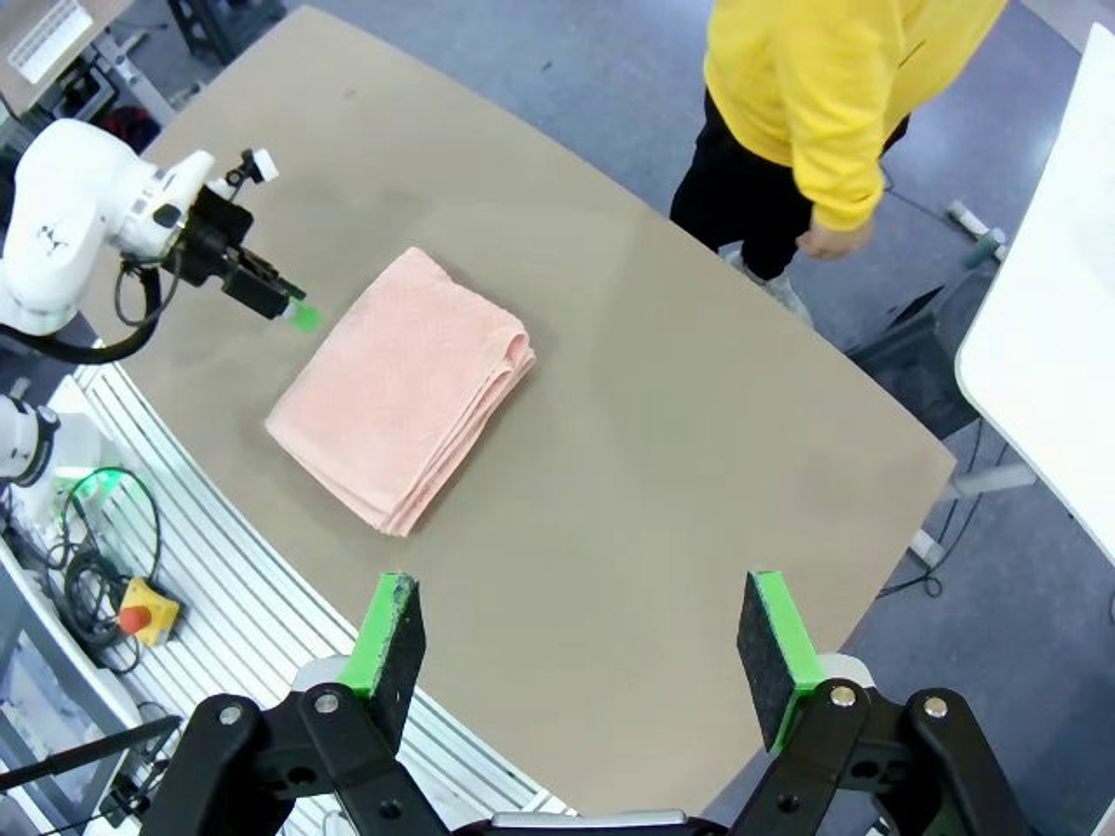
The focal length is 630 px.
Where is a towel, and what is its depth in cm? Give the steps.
Location: (392, 401)
Edge pixels: (327, 488), (472, 293)
Span in pixels = sqrt((472 - 327)^2 + (488 - 293)^2) = 243 px
True span: about 25.1 cm
Distance from the camera = focal length * true span / span in pixels = 630 * 25.1 / 243 = 65.1 cm
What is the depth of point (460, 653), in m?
0.647
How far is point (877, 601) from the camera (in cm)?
147.3
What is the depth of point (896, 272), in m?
1.671
